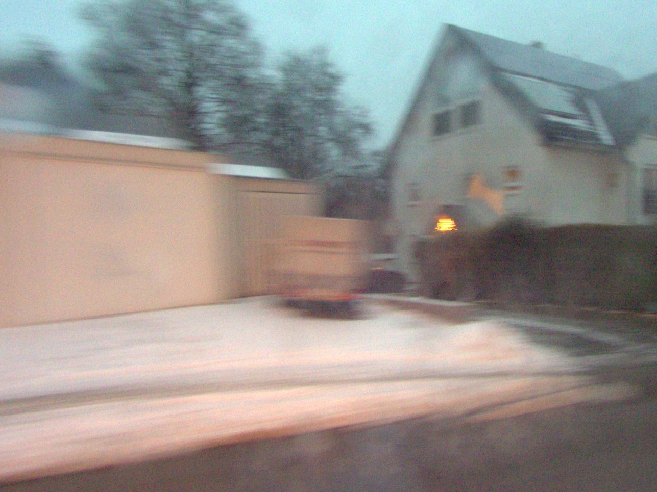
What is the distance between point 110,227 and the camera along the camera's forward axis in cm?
759

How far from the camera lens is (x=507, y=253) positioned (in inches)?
492

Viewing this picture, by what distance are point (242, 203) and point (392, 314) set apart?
3.75 metres

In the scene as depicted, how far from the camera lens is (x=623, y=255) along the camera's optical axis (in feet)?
33.5

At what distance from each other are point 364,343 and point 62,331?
3731 mm

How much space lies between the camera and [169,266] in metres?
8.16

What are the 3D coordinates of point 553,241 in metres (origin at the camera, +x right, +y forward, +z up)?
(5.38, 11.55, 0.09)

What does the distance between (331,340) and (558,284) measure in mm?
7283

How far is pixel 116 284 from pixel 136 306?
0.41 m

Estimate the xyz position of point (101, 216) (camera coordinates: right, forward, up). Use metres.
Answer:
(-3.18, 7.51, 0.39)

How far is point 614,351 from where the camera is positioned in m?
6.85

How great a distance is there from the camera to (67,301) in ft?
23.8

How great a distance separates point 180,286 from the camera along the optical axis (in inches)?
325

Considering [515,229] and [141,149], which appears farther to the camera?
[515,229]

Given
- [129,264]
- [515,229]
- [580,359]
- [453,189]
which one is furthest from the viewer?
[453,189]

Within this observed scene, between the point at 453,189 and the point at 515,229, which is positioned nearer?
the point at 515,229

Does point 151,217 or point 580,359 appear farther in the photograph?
point 151,217

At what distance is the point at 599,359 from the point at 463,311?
199 cm

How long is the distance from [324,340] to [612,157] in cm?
1666

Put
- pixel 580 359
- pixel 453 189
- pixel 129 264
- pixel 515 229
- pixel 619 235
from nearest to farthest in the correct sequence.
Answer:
pixel 580 359
pixel 129 264
pixel 619 235
pixel 515 229
pixel 453 189

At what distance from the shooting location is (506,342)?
20.9ft

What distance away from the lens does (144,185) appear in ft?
26.0

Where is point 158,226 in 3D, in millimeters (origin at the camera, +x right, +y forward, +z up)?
(-2569, 8040, 279)
